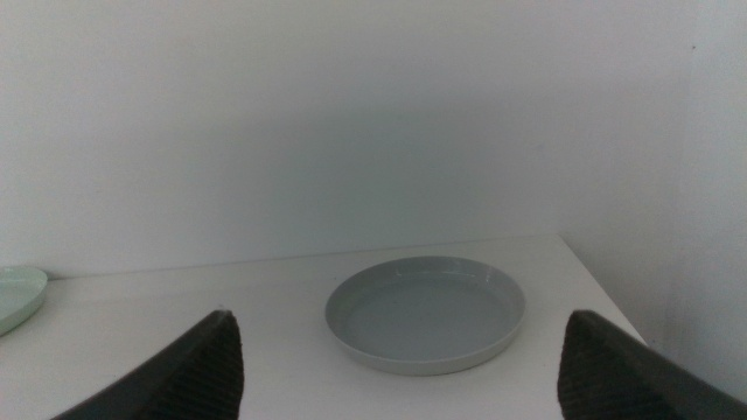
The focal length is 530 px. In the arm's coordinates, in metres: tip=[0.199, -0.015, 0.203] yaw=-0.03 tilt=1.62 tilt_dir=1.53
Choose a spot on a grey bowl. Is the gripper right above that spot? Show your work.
Grey bowl: at (425, 312)
Going straight down, the gripper lands: below the image
Offset right in the image ≈ 0.025 m
Offset up in the image ≈ 0.355 m
Image right, in the arm's axes = (cos(yaw), sin(yaw)) = (cos(-0.03), sin(-0.03)) = (1.000, -0.030)
Image up, in the arm's axes = (-sin(yaw), cos(yaw)) = (0.030, 1.000)
Move = offset right * image right + offset up * image up = 0.025 * (1.000, -0.030) + 0.355 * (0.030, 1.000) = (0.036, 0.354) m
Target = tip + move = (0.199, -0.015) + (0.036, 0.354) = (0.235, 0.339) m
Distance to move = sqrt(0.036^2 + 0.354^2) = 0.356 m
Lined up (within 0.02 m)? 0.356 >= 0.02, so no
